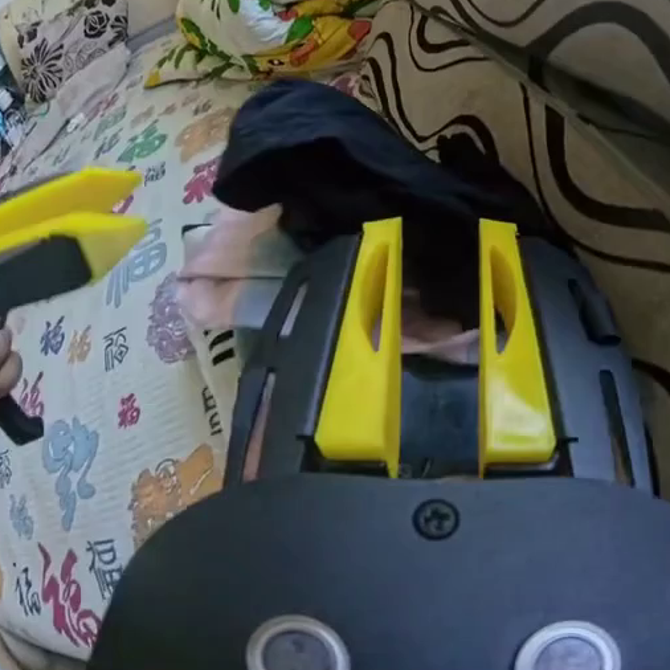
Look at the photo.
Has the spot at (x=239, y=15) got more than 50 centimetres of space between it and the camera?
Yes

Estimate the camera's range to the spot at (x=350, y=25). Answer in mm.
731 millimetres

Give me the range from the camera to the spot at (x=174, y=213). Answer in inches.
29.0 inches

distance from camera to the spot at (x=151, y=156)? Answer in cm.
87.3 centimetres

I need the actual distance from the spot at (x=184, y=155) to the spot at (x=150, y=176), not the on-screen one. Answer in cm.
10.1 centimetres

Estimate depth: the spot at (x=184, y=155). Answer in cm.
82.8 centimetres

